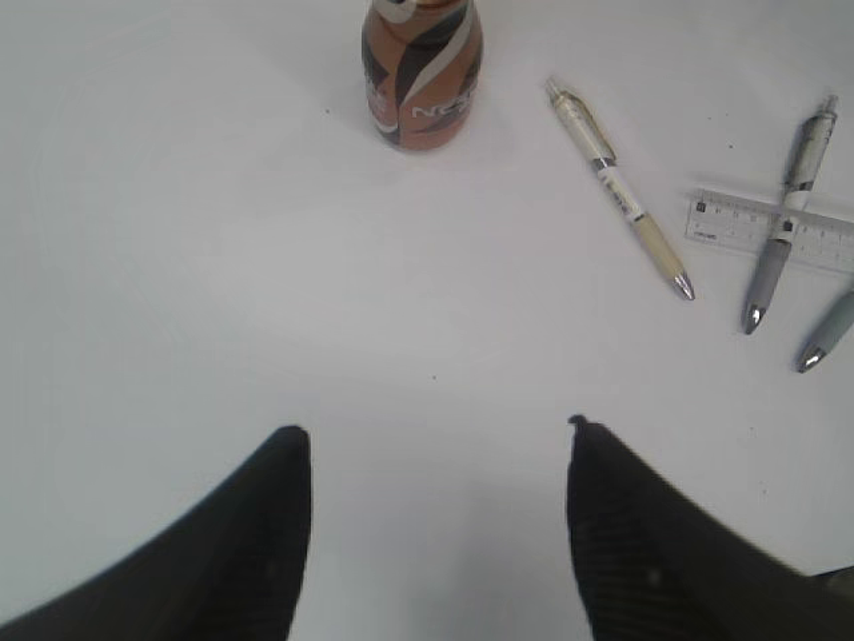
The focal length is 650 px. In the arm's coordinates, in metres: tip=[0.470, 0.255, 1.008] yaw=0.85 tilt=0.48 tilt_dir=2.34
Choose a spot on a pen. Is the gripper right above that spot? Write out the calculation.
Pen: pixel (621, 186)
Where the gripper would land: (414, 406)
Gap right in the image: about 0.114 m
Gap up in the image: about 0.124 m
Image right, in the arm's axes = (cos(yaw), sin(yaw)) = (cos(0.85), sin(0.85)) = (0.660, 0.751)
Image up, in the arm's axes = (-sin(yaw), cos(yaw)) = (-0.751, 0.660)
Move = gap right * image right + gap up * image up = 0.114 * (0.660, 0.751) + 0.124 * (-0.751, 0.660) = (-0.018, 0.167) m
New position = tip + move = (0.470, 0.255) + (-0.018, 0.167) = (0.452, 0.422) m
Distance to move = sqrt((-0.018)^2 + 0.167^2) = 0.168 m
Lined up (within 0.02 m)? 0.168 >= 0.02, so no
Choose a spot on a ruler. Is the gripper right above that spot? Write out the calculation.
Ruler: pixel (721, 214)
Where the gripper would land: (414, 406)
Gap right in the image: about 0.174 m
Gap up in the image: about 0.110 m
Image right, in the arm's axes = (cos(yaw), sin(yaw)) = (cos(0.85), sin(0.85)) = (0.660, 0.751)
Image up, in the arm's axes = (-sin(yaw), cos(yaw)) = (-0.751, 0.660)
Move = gap right * image right + gap up * image up = 0.174 * (0.660, 0.751) + 0.110 * (-0.751, 0.660) = (0.032, 0.203) m
New position = tip + move = (0.470, 0.255) + (0.032, 0.203) = (0.502, 0.458) m
Distance to move = sqrt(0.032^2 + 0.203^2) = 0.206 m
Lined up (within 0.02 m)? 0.206 >= 0.02, so no
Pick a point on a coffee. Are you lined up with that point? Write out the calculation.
Coffee: pixel (420, 74)
Where the gripper would land: (414, 406)
Gap right in the image: about -0.001 m
Gap up in the image: about 0.147 m
Image right, in the arm's axes = (cos(yaw), sin(yaw)) = (cos(0.85), sin(0.85)) = (0.660, 0.751)
Image up, in the arm's axes = (-sin(yaw), cos(yaw)) = (-0.751, 0.660)
Move = gap right * image right + gap up * image up = -0.001 * (0.660, 0.751) + 0.147 * (-0.751, 0.660) = (-0.111, 0.096) m
New position = tip + move = (0.470, 0.255) + (-0.111, 0.096) = (0.359, 0.351) m
Distance to move = sqrt((-0.111)^2 + 0.096^2) = 0.147 m
Lined up (within 0.02 m)? 0.147 >= 0.02, so no
